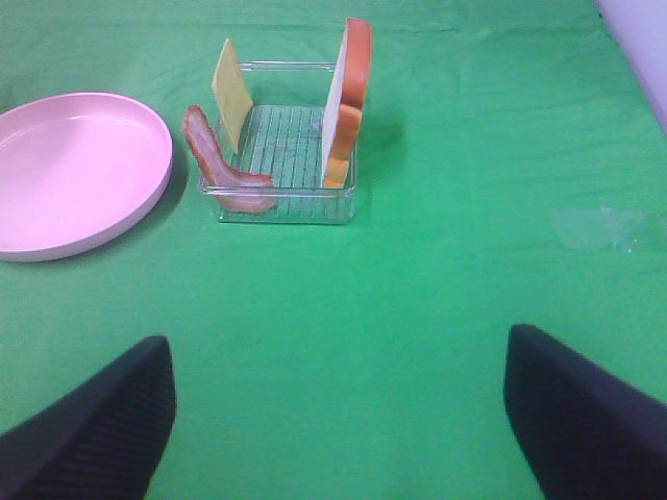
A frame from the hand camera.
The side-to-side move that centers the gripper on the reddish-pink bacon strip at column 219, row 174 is 9.1 cm to the left.
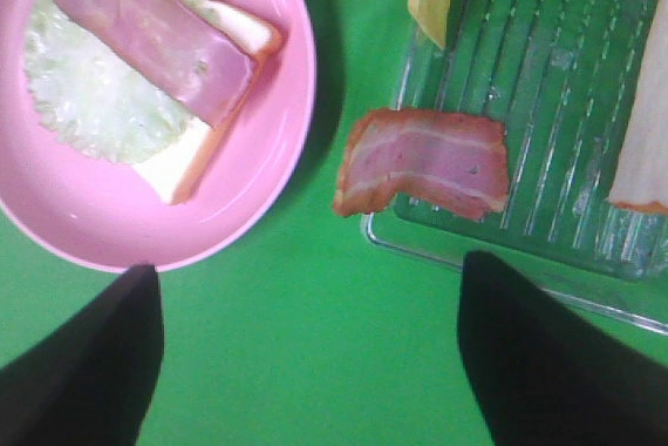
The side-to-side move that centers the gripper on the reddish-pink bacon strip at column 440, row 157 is 7.2 cm to the right.
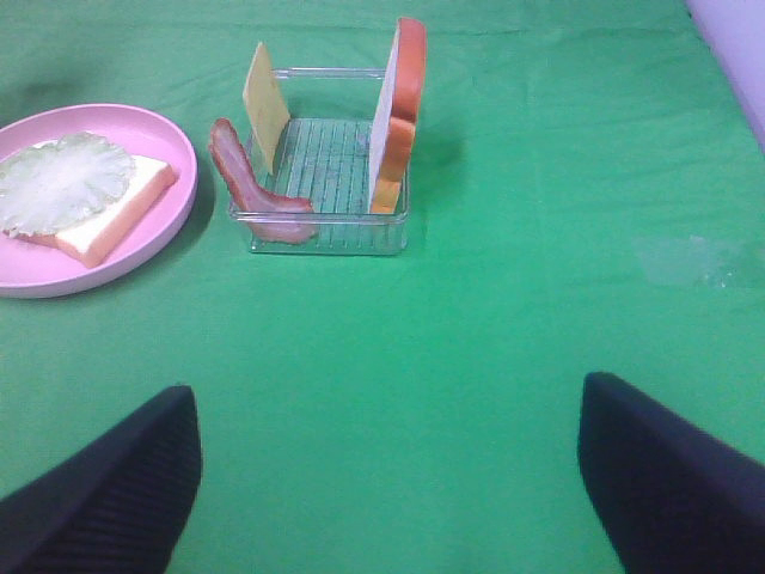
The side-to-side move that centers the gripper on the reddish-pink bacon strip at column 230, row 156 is 10.3 cm to the left.
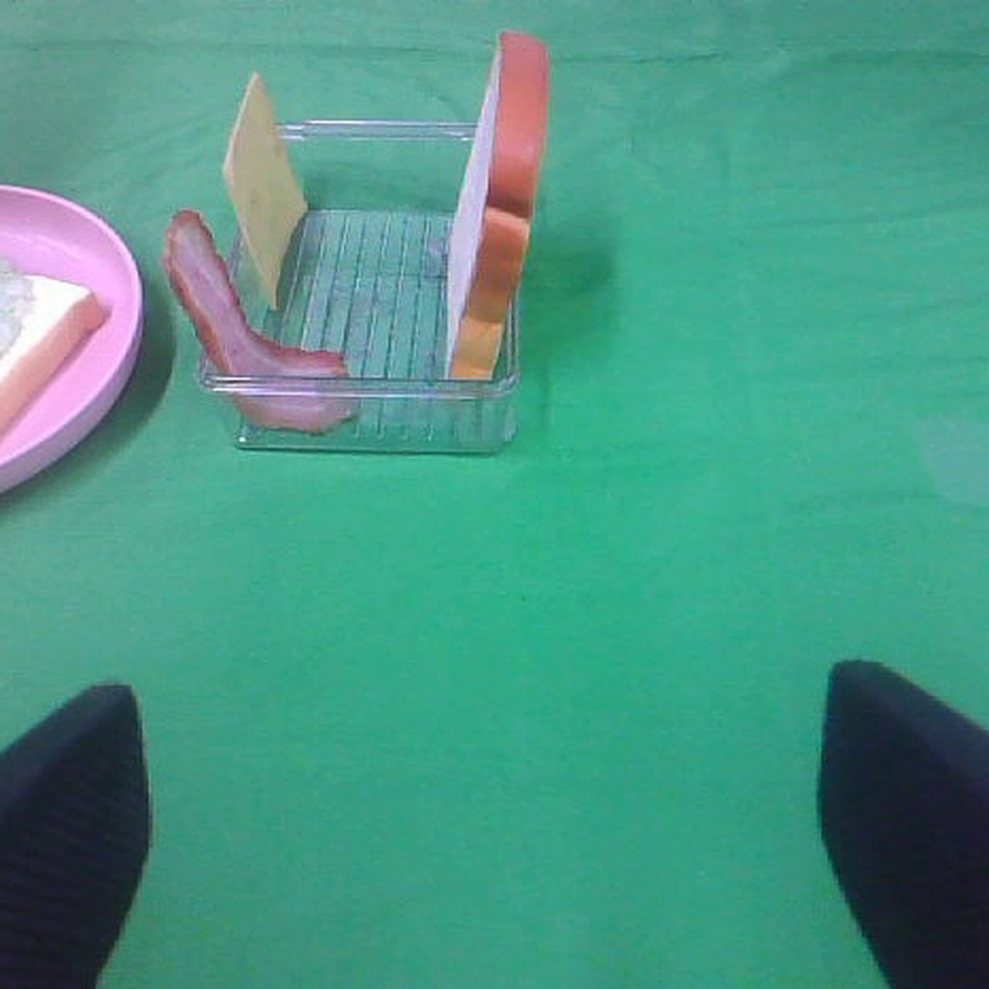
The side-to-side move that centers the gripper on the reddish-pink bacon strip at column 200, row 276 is 10.3 cm to the left.
